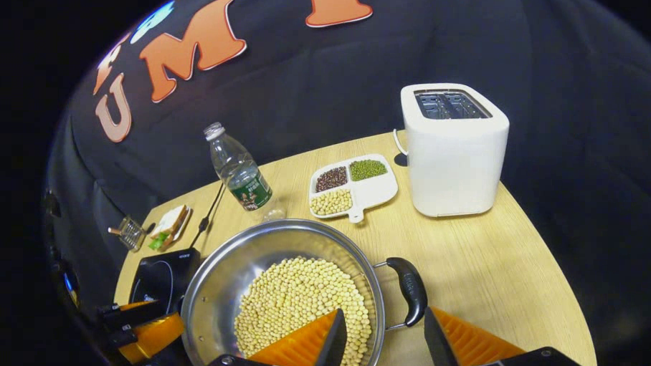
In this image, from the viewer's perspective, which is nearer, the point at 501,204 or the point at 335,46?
the point at 501,204

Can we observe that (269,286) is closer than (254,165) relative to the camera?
Yes

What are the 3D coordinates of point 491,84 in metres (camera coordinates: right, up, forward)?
(0.434, 0.343, 0.471)

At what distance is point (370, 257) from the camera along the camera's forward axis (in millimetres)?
277

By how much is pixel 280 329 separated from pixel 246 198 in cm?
22.2

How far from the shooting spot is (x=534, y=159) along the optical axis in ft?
1.57

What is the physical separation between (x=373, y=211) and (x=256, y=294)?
0.23 m

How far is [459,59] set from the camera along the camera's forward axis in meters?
0.45

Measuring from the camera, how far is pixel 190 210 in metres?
0.59

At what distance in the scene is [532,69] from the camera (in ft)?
1.20

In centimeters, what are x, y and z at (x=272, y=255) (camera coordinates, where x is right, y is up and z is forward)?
(-7.9, -11.0, 30.2)

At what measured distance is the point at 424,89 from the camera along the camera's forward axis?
0.33 metres

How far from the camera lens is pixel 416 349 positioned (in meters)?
0.16

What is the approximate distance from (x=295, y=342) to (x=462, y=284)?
204 millimetres

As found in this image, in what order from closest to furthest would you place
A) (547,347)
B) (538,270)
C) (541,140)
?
1. (547,347)
2. (538,270)
3. (541,140)

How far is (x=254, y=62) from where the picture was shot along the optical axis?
51.3 cm

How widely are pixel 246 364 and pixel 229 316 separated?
254 millimetres

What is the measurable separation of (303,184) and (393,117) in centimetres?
33.9

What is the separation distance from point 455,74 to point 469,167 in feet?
1.49

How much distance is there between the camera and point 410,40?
1.477 ft

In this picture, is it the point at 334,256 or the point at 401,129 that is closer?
the point at 334,256

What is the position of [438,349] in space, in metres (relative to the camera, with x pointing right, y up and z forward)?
(0.052, -0.096, 0.076)

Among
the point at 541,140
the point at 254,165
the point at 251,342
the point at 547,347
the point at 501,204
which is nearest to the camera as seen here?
the point at 547,347
